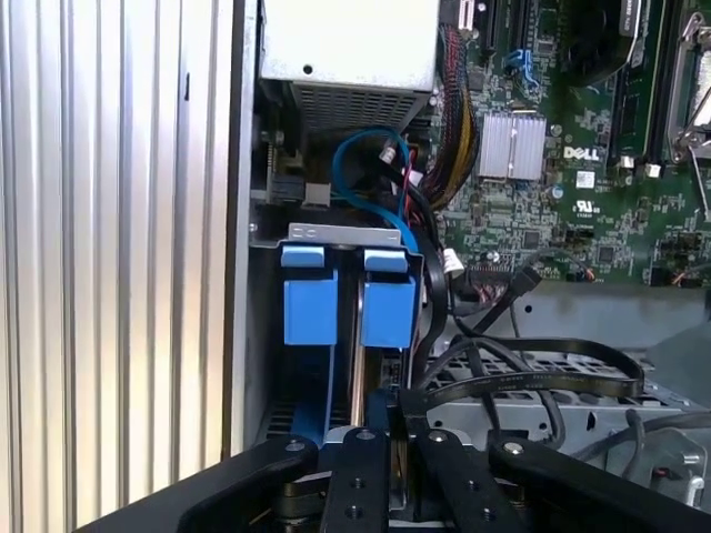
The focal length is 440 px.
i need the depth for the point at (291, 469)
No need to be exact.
10cm
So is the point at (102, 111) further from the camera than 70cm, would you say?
nope
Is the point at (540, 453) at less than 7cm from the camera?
nope
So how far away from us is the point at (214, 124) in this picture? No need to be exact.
31cm
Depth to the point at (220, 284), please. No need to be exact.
32cm
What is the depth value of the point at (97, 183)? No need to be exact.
31cm
